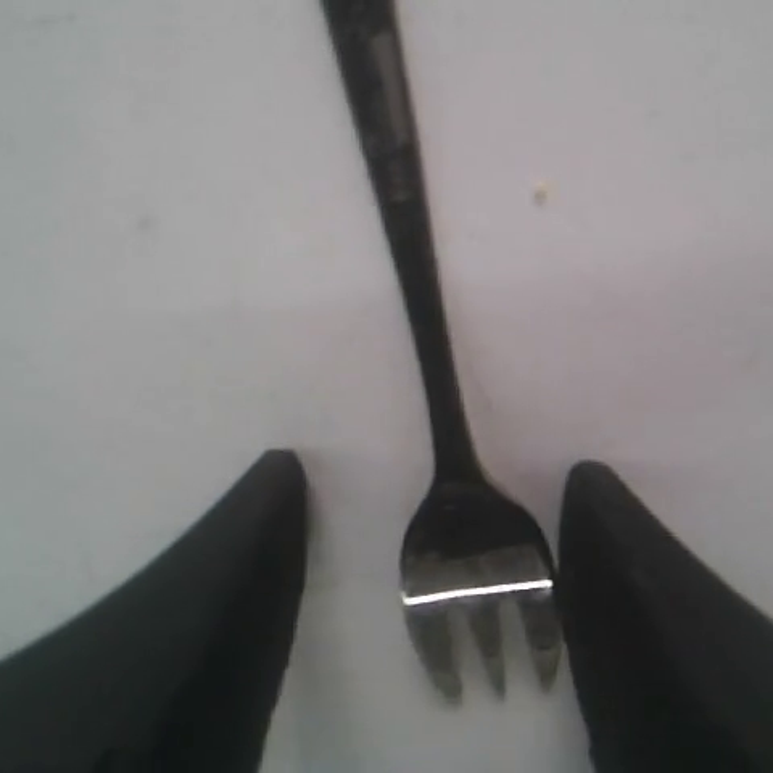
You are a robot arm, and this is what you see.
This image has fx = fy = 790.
i need the depth for the fork @ (475, 551)
[cm] Roughly is fine. Digits only. -> 13
